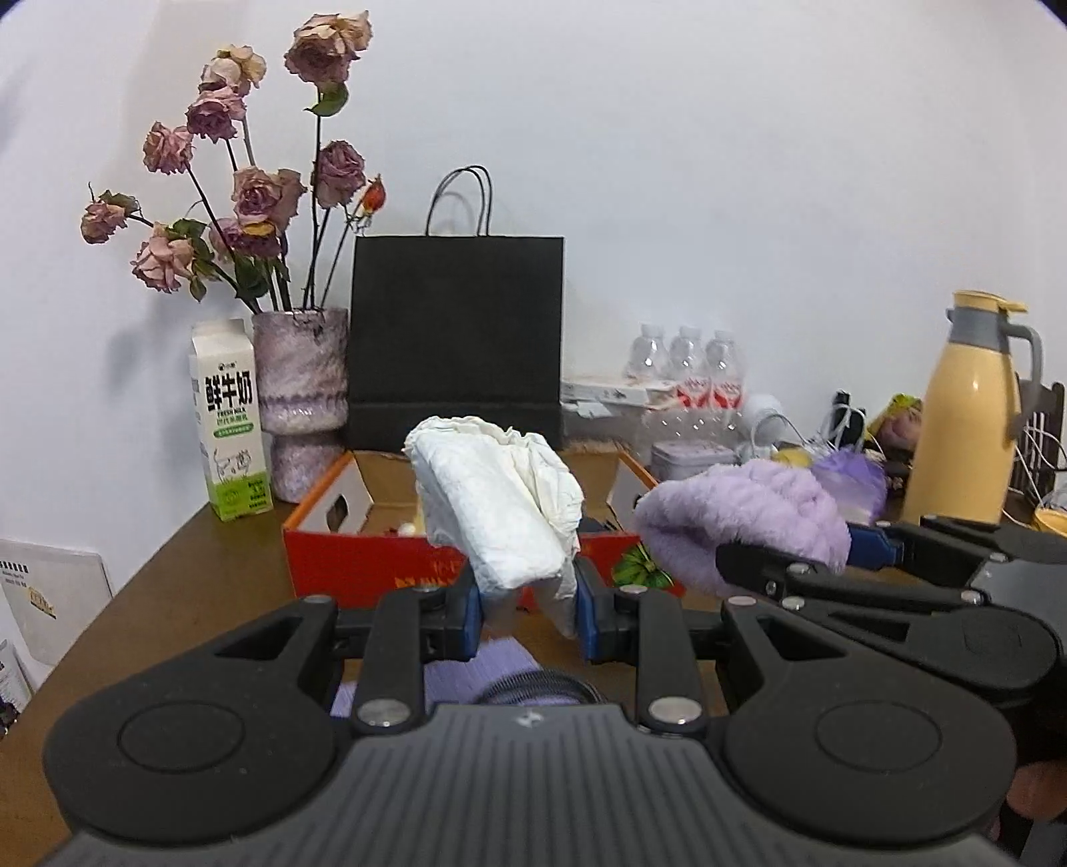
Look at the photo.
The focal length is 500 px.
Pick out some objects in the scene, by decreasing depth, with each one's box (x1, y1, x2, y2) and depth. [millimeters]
1. clear plastic bottle: [670, 326, 710, 408], 714 mm
2. clear plastic bottle: [706, 331, 745, 413], 711 mm
3. clear plastic bottle: [624, 324, 671, 382], 698 mm
4. black paper bag: [346, 234, 564, 452], 560 mm
5. stone flower vase: [252, 309, 349, 503], 526 mm
6. purple plastic bag: [811, 450, 887, 524], 522 mm
7. milk carton: [189, 319, 273, 521], 481 mm
8. dried pink rose: [315, 141, 366, 208], 423 mm
9. dried pink rose: [208, 217, 281, 260], 407 mm
10. dried pink rose: [231, 167, 306, 234], 389 mm
11. dried pink rose: [130, 223, 195, 293], 373 mm
12. dried pink rose: [143, 121, 193, 174], 367 mm
13. red cardboard box: [283, 447, 656, 608], 348 mm
14. dried pink rose: [187, 87, 245, 143], 319 mm
15. purple cloth: [635, 460, 850, 596], 205 mm

